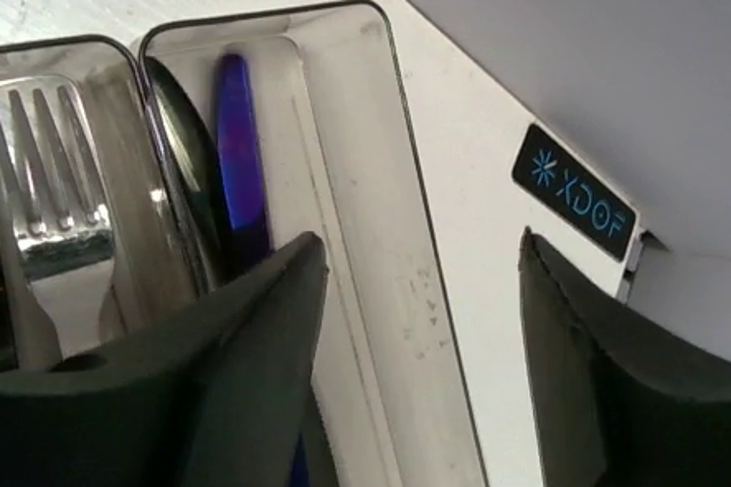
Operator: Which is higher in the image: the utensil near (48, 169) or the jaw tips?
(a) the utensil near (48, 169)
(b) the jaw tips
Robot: (a) the utensil near (48, 169)
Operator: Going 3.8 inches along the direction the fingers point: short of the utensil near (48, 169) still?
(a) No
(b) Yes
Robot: (a) No
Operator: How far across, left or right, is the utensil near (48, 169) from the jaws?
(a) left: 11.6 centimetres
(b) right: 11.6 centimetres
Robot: (a) left: 11.6 centimetres
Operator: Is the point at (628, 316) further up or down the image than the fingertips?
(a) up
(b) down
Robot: (b) down
